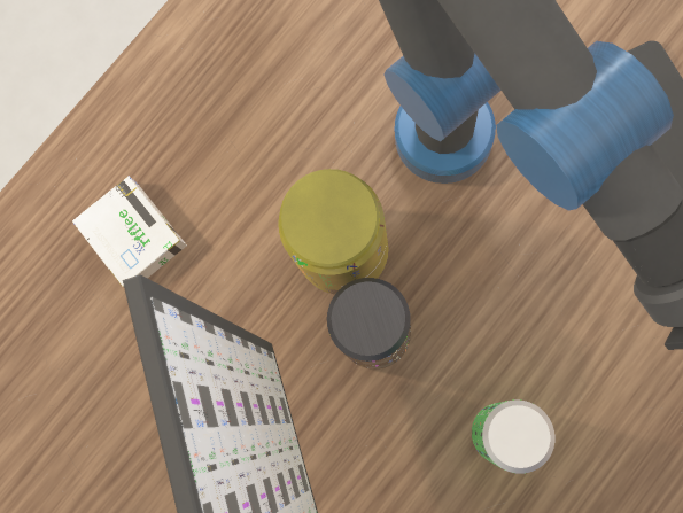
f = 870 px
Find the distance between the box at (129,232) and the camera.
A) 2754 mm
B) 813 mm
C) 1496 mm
B) 813 mm
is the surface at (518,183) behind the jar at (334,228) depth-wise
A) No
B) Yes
B) Yes
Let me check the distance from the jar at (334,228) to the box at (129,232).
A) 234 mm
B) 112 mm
A) 234 mm
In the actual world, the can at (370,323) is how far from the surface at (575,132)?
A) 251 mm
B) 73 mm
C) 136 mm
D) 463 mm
A) 251 mm
